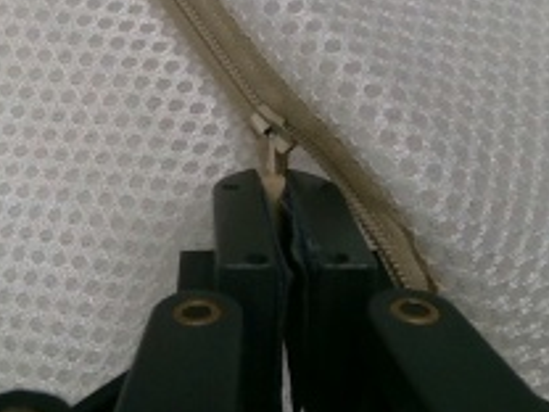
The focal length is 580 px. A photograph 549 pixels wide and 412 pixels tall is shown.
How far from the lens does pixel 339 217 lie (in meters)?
0.086

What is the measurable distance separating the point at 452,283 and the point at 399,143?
0.026 metres

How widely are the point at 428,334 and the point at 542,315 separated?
0.146 ft

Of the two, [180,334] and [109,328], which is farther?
[109,328]

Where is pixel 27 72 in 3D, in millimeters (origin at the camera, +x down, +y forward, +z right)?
(-26, 109, -49)

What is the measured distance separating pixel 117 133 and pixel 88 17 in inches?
0.97

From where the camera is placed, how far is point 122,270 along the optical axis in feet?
0.354

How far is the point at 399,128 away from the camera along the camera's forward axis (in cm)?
9.9

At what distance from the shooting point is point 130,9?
0.109 metres

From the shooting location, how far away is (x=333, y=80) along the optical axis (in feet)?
0.320

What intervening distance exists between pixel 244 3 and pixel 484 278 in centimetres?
6.3

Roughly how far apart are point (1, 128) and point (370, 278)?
0.076 metres

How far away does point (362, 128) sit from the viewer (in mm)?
97

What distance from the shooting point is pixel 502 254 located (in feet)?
0.332

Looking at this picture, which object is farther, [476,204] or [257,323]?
[476,204]

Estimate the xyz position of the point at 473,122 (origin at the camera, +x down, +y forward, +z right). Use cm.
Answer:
(-1.5, 10.6, 3.5)

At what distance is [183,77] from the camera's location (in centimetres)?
10.7

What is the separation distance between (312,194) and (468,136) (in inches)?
1.27

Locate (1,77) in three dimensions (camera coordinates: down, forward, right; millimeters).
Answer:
(-25, 109, -54)

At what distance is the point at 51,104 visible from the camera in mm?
108

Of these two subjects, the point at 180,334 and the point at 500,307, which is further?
the point at 500,307
